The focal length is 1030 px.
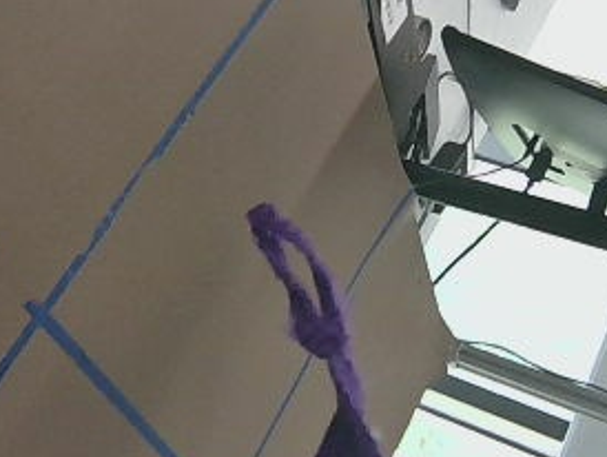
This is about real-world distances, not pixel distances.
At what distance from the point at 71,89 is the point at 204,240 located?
0.717ft

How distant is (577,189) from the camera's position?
129.7 centimetres

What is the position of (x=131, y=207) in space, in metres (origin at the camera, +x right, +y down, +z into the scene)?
(-0.118, -0.015, 0.723)

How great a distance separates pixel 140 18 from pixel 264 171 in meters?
0.233

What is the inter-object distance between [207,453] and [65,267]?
318mm

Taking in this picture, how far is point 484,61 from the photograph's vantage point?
40.43 inches

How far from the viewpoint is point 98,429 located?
0.771 meters

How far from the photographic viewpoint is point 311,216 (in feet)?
3.178

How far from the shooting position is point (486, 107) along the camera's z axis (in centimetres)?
117.5

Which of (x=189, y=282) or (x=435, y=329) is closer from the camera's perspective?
(x=189, y=282)

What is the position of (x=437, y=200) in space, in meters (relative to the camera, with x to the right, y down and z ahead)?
(0.165, -0.034, 1.261)

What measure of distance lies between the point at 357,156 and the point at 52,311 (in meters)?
0.418

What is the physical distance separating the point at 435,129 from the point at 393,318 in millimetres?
286

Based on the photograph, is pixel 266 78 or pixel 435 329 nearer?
pixel 266 78

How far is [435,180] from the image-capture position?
125.4 centimetres

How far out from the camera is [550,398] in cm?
138.3

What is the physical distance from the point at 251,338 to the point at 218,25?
31.9 centimetres

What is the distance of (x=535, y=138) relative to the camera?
118.2 cm

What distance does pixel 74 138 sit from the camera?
64.7 cm

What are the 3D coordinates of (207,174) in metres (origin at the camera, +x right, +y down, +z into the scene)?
(-0.073, -0.042, 0.791)
